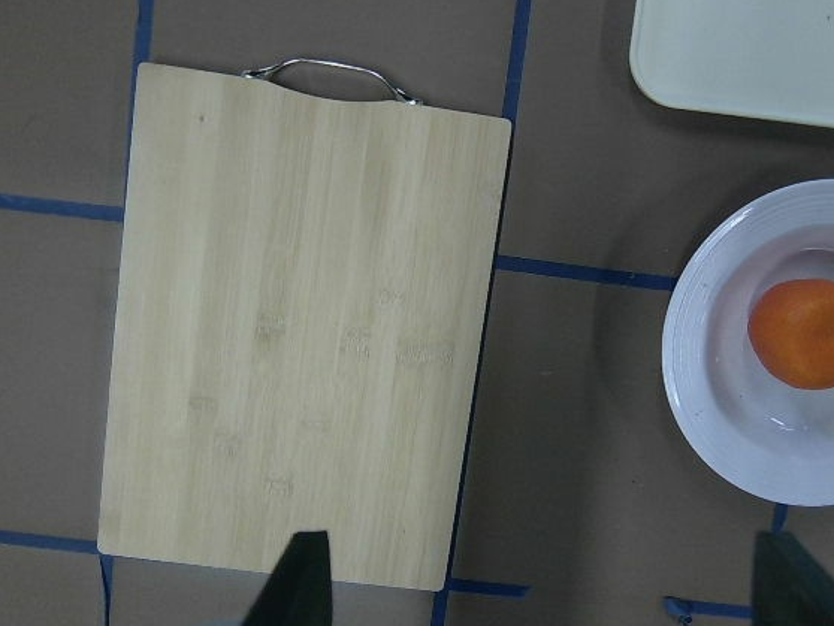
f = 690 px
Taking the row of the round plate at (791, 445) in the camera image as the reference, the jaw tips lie below it.
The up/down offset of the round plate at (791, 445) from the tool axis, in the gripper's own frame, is 7.8 centimeters down.
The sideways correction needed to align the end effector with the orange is 19.2 centimeters to the right.
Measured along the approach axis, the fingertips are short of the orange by 27.1 centimeters.
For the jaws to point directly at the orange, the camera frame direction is up.
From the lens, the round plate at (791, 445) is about 49.3 centimeters away.
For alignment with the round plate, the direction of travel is right.
